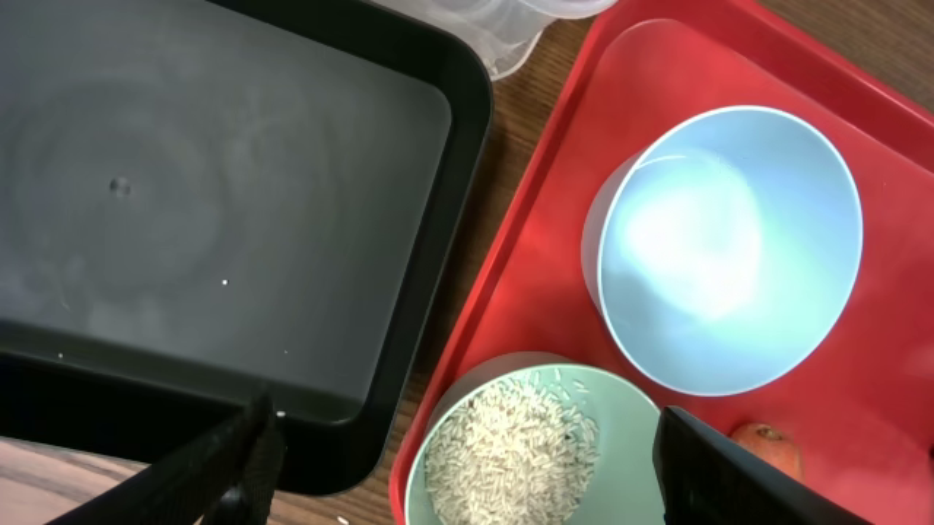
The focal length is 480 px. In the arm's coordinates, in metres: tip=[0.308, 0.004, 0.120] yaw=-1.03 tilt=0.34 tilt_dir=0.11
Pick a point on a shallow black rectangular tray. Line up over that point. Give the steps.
Shallow black rectangular tray: at (114, 394)
Going straight down, the gripper lands at: (431, 314)
Offset right in the image ~ -0.137 m
Offset up in the image ~ -0.041 m
Image right, in the arm's axes = (cos(yaw), sin(yaw)) = (cos(-1.03), sin(-1.03)) = (0.515, -0.857)
Image up, in the arm's axes = (-sin(yaw), cos(yaw)) = (0.857, 0.515)
Move = offset right * image right + offset up * image up = -0.137 * (0.515, -0.857) + (-0.041) * (0.857, 0.515) = (-0.106, 0.096) m
Target = tip + move = (0.308, 0.004) + (-0.106, 0.096) = (0.202, 0.100) m
Length of the move = sqrt((-0.106)**2 + 0.096**2) = 0.143 m
Lined up before moving (within 0.02 m)? 0.143 >= 0.02, so no
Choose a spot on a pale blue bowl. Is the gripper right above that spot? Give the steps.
Pale blue bowl: at (721, 250)
Going straight down, the gripper lands at: (431, 314)
Offset right in the image ~ 0.151 m
Offset up in the image ~ 0.020 m
Image right, in the arm's axes = (cos(yaw), sin(yaw)) = (cos(-1.03), sin(-1.03)) = (0.515, -0.857)
Image up, in the arm's axes = (-sin(yaw), cos(yaw)) = (0.857, 0.515)
Move = offset right * image right + offset up * image up = 0.151 * (0.515, -0.857) + 0.020 * (0.857, 0.515) = (0.095, -0.119) m
Target = tip + move = (0.308, 0.004) + (0.095, -0.119) = (0.403, -0.115) m
Length of the move = sqrt(0.095**2 + (-0.119)**2) = 0.152 m
Lined up (within 0.02 m)? 0.152 >= 0.02, so no
